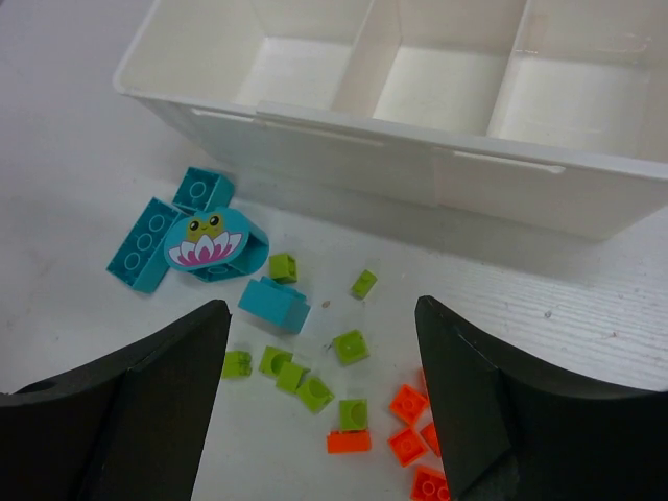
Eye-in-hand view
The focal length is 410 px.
Are both of these false from the camera's view: 'the orange bricks located at x=409, y=402 is right of the gripper' and 'the gripper is left of the orange bricks located at x=409, y=402'?
A) yes B) no
B
After rotating the image a quarter turn to the left, would the teal bricks located at x=141, y=245 sit below or above the scattered legos?
A) above B) below
B
Someone who gets it right says the teal bricks located at x=141, y=245 is on which side of the gripper in the camera view, right or left?
A) left B) right
A
Suppose the frame were flipped horizontally; would the orange bricks located at x=409, y=402 then be rightward of the block located at x=273, y=303?
A) yes B) no
B
A caption banner slides in from one edge of the photo. From which edge, top or bottom, must it come to cover the teal bricks located at x=141, y=245 before the scattered legos?
A) bottom B) top
B
If this photo were rotated 180 degrees, which would then sit nearer the bottom edge, the teal bricks located at x=141, y=245 or the orange bricks located at x=409, y=402?
A) the orange bricks B) the teal bricks
B
